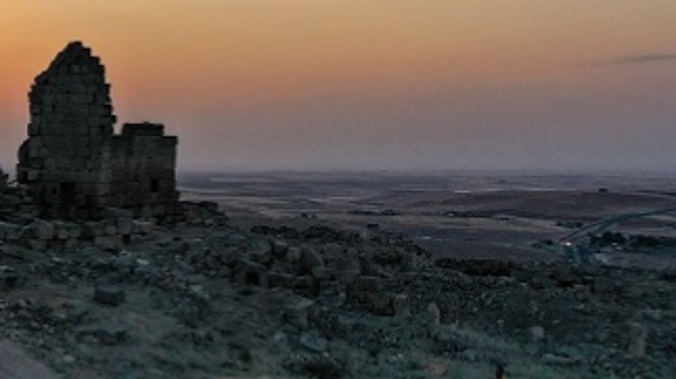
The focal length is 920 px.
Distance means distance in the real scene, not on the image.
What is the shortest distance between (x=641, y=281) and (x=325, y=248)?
1309 cm

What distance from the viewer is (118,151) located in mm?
35151

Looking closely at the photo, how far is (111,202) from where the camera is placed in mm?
35071

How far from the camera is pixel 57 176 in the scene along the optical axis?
3453 centimetres

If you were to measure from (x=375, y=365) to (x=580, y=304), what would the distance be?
10.4 metres

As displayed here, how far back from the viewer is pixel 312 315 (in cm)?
2642

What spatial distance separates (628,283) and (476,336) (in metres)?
13.4

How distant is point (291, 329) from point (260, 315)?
123 centimetres

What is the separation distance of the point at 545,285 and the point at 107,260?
52.3ft

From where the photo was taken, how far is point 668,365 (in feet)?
86.4

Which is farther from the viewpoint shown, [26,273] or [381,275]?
[381,275]

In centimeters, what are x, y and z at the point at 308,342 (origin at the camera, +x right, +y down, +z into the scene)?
(-80, 395, 2414)

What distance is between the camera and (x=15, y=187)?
3416 centimetres

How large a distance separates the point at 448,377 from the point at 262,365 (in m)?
4.32

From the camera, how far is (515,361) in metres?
25.2

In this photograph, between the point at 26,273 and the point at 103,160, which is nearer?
the point at 26,273

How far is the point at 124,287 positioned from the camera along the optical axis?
25.5 metres

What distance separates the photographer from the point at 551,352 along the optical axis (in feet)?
88.1

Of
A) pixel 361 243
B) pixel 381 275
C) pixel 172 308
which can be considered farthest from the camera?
pixel 361 243

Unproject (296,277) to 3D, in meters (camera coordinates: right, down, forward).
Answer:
(-1.35, 2.73, 28.87)

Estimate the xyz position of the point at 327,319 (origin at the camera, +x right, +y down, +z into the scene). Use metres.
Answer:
(-0.36, 3.63, 26.17)

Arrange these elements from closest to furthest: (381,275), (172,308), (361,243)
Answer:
1. (172,308)
2. (381,275)
3. (361,243)
